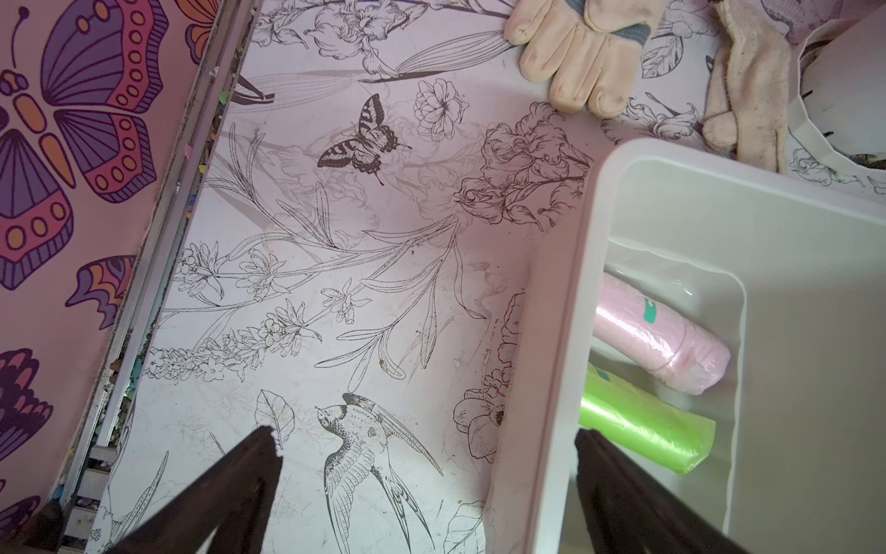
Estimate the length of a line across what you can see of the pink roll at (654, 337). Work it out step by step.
True size ≈ 5.0 cm
Endpoints: (638, 364), (672, 309)
Apparent size = √((672 − 638)² + (364 − 309)²) = 65 px
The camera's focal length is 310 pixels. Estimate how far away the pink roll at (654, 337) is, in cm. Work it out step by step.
Depth = focal length × true size ÷ apparent size = 310 × 5.0 ÷ 65 = 23.8 cm
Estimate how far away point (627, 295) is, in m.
0.254
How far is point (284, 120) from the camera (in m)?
0.303
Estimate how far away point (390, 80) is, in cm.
31.3
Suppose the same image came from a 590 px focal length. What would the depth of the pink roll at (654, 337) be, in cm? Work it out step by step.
Depth = focal length × true size ÷ apparent size = 590 × 5.0 ÷ 65 = 45.4 cm
